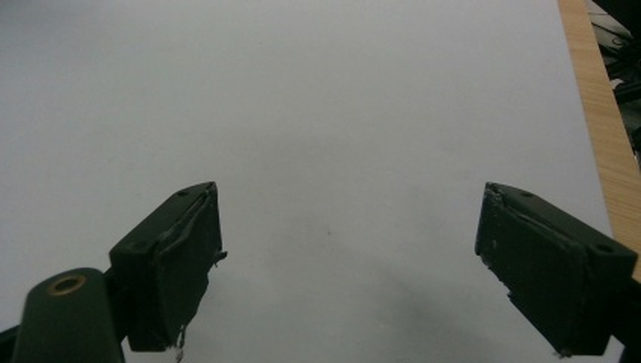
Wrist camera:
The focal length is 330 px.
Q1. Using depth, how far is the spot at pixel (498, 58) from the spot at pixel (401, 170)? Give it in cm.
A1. ~13cm

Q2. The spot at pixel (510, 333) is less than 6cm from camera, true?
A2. No

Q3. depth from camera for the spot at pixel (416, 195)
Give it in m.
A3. ~0.15m

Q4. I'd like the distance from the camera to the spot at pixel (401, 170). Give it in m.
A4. ~0.16m

